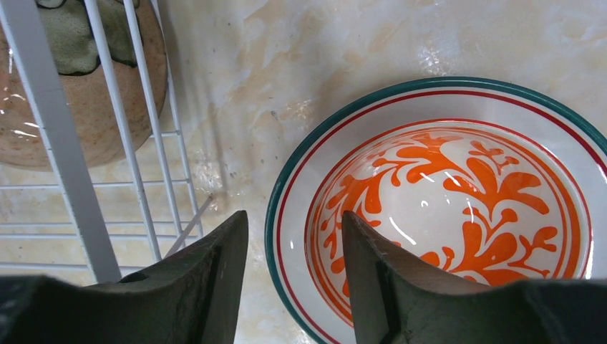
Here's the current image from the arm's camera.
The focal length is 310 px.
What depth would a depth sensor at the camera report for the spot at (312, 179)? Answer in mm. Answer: It's about 184 millimeters away.
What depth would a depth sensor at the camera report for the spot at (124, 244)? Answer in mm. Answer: It's about 251 millimeters away.
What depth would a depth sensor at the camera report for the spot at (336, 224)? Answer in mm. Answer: It's about 190 millimeters away.
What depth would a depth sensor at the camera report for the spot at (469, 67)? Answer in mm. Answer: It's about 166 millimeters away.
